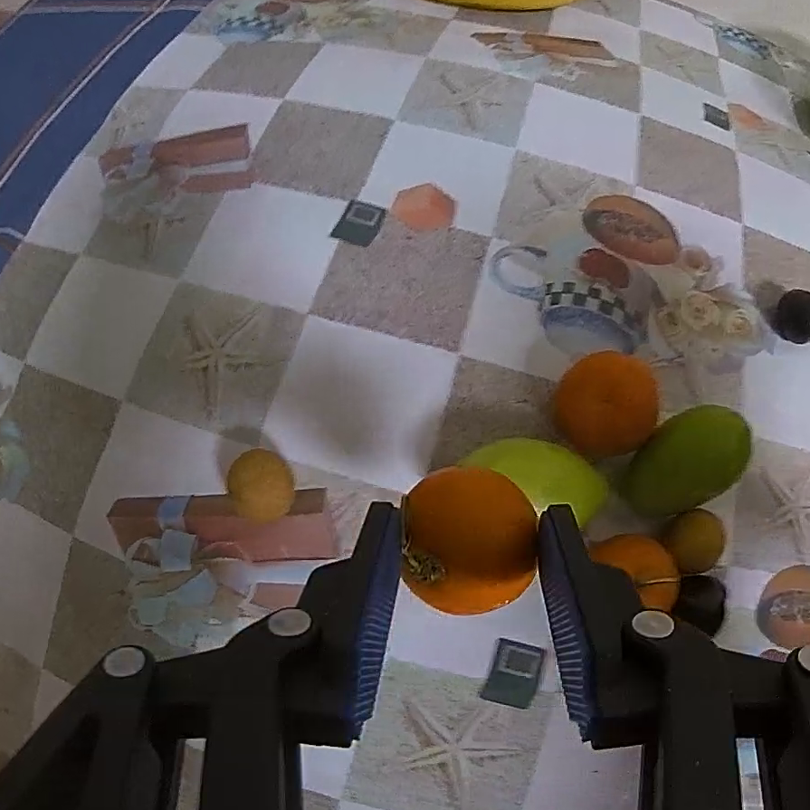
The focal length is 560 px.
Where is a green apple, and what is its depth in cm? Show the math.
Pixel: (551, 476)
Endpoints: (492, 442), (598, 509)
Apparent size = √((598 - 492)² + (509 - 442)²) = 125 px
True size ≈ 4.4 cm
Depth = focal length · true size / apparent size = 560 · 4.4 / 125 = 19.7 cm
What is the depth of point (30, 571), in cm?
16.9
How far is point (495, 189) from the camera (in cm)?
26.5
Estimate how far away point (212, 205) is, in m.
0.24
